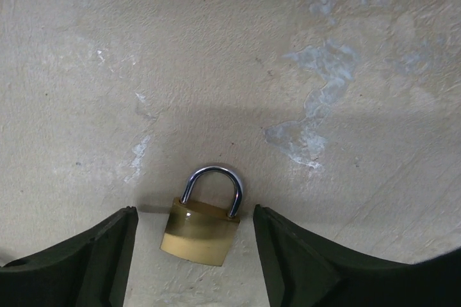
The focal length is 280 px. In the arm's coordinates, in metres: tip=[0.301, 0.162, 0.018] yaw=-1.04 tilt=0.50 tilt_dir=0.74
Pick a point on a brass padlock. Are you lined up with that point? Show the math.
Brass padlock: at (203, 224)
Where the gripper would land: (196, 206)
Offset right in the image ≈ 0.005 m
Offset up in the image ≈ -0.007 m
Image right, in the arm's axes = (cos(yaw), sin(yaw)) = (cos(-1.04), sin(-1.04)) = (0.506, -0.862)
Image up, in the arm's axes = (-sin(yaw), cos(yaw)) = (0.862, 0.506)
Move = offset right * image right + offset up * image up = 0.005 * (0.506, -0.862) + (-0.007) * (0.862, 0.506) = (-0.004, -0.008) m
Target = tip + move = (0.301, 0.162) + (-0.004, -0.008) = (0.297, 0.154) m
Length of the move = sqrt((-0.004)^2 + (-0.008)^2) = 0.009 m
Lined up (within 0.02 m)? 0.009 < 0.02, so yes
